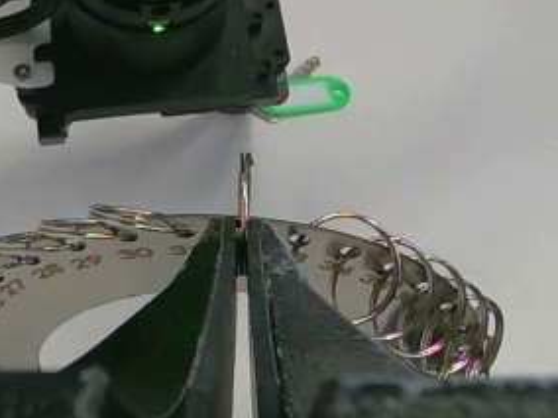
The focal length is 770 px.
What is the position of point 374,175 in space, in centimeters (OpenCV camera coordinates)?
(4.4, -1.6, 35.8)

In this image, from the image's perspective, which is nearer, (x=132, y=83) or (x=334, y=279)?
(x=334, y=279)

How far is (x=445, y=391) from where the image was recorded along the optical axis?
1.36 inches

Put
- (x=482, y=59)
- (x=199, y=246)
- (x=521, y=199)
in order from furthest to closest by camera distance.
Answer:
(x=482, y=59), (x=521, y=199), (x=199, y=246)

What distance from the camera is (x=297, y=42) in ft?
1.36

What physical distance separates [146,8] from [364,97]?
190 mm

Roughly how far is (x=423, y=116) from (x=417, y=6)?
89 mm

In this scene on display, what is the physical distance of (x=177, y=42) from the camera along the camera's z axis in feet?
0.80

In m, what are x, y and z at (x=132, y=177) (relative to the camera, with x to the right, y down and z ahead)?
(-0.067, -0.015, 0.351)

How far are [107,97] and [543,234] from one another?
7.76 inches

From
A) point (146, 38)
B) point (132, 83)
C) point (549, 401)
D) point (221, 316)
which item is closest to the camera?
point (549, 401)

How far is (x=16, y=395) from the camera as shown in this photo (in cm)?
3.4

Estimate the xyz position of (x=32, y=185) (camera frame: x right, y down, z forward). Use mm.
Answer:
(-112, -11, 347)

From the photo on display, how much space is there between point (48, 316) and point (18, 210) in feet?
0.54

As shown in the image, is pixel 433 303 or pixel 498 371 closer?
pixel 433 303

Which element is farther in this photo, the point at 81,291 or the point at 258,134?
the point at 258,134

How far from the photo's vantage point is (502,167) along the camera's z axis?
0.36 m

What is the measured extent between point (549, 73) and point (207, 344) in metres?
0.36

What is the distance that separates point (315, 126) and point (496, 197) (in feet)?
0.30

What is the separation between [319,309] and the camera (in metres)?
0.10

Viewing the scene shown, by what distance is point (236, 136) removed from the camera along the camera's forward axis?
0.37 metres

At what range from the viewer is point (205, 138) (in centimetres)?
36.8

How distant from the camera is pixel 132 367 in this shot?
80 mm
